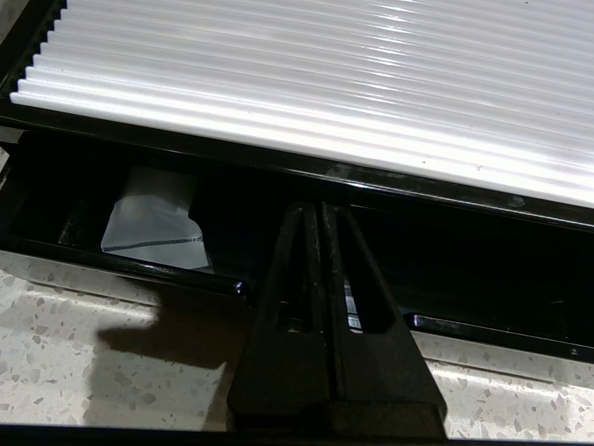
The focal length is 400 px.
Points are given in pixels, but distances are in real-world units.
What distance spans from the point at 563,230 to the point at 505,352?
0.035 metres

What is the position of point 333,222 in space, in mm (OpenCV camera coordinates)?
(10, 0, 110)

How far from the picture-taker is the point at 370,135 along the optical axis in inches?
4.48

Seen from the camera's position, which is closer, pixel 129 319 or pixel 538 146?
pixel 538 146

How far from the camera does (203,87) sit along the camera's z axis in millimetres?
113

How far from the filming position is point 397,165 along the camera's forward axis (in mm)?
110

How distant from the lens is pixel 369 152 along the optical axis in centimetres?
11.1

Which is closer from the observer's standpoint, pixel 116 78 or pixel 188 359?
pixel 116 78

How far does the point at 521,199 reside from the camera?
4.24 inches

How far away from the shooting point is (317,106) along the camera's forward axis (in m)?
0.116

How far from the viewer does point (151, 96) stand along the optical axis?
110 mm

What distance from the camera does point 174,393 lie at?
5.35 inches

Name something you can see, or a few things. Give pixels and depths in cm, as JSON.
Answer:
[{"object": "drawer", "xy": [91, 262], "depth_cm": 9.9}]

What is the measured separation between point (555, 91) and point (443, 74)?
35 mm

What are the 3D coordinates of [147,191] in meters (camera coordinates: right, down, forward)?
(-0.048, -0.010, 0.130)

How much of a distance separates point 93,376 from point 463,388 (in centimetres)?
13.2

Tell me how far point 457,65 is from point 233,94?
69 mm
